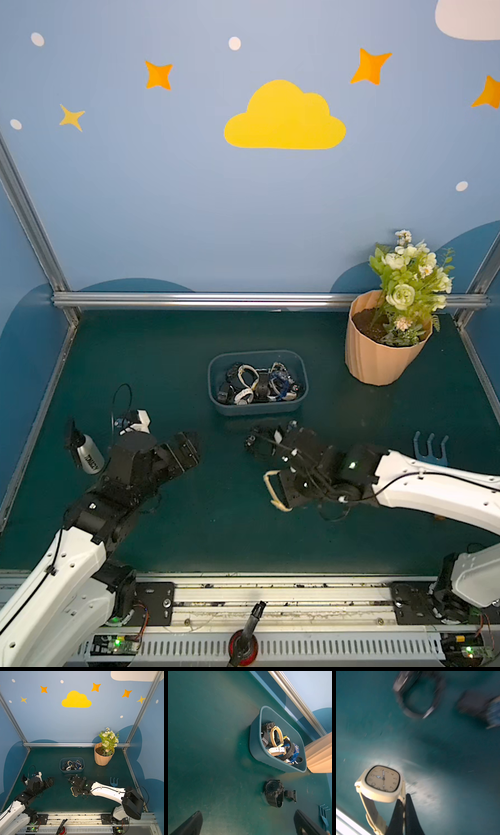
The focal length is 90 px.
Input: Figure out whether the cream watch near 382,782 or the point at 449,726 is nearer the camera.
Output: the cream watch near 382,782
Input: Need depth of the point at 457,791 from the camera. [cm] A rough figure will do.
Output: about 17 centimetres
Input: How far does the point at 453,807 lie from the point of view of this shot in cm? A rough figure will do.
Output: about 18 centimetres
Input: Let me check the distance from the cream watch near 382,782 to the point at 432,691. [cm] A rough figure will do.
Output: about 16 centimetres
